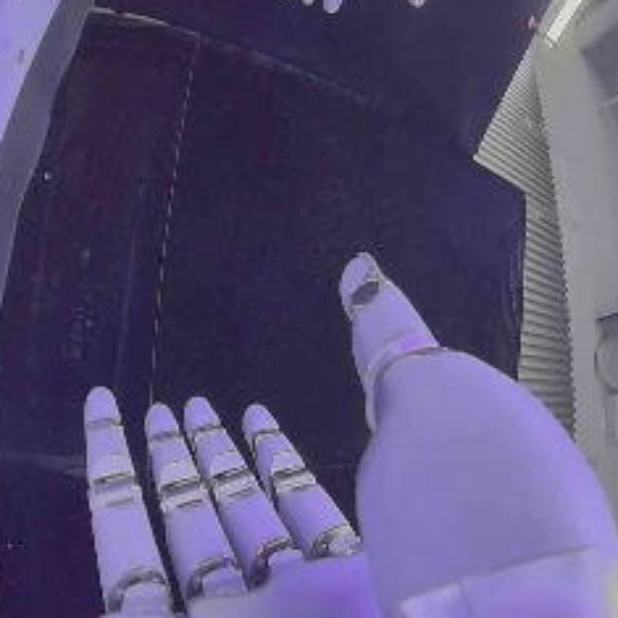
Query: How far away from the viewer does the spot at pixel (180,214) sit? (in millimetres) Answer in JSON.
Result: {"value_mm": 805}
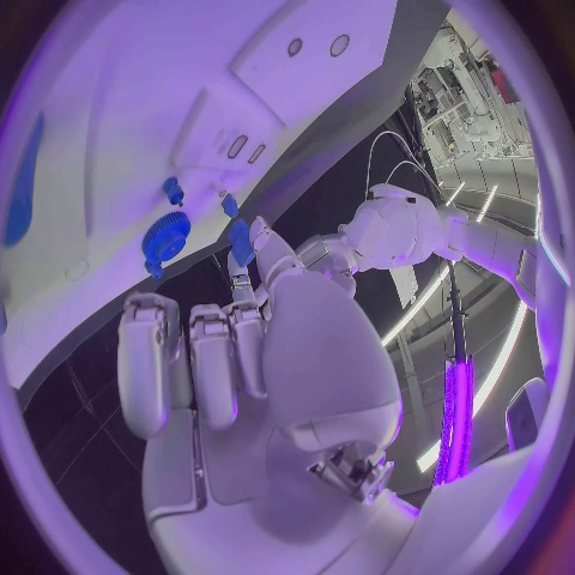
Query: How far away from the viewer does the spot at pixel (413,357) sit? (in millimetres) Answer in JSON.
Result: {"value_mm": 2282}
